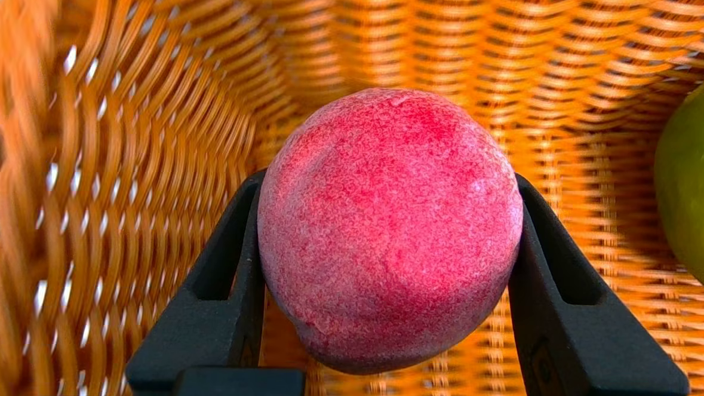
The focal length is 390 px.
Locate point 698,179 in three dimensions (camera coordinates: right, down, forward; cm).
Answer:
(10.7, -0.6, 12.1)

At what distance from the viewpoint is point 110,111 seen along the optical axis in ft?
0.318

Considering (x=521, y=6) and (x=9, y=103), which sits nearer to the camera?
(x=9, y=103)

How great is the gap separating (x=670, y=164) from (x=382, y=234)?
0.110 metres

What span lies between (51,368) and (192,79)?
0.280ft

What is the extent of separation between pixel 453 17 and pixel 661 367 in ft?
0.331

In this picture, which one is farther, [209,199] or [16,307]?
[209,199]

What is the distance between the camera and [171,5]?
10.5cm

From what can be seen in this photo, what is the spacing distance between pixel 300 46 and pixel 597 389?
119mm

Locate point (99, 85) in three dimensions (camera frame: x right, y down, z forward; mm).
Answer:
(-61, -27, 93)

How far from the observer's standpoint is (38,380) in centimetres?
7.8

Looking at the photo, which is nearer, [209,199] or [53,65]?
[53,65]

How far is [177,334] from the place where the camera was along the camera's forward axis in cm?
7.6

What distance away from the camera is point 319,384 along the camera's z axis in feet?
0.490

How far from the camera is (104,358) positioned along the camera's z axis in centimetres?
9.5

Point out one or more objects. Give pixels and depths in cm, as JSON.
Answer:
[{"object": "basket", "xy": [140, 160], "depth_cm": 10.6}]

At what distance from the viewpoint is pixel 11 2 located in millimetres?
84

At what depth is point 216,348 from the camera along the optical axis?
73 mm
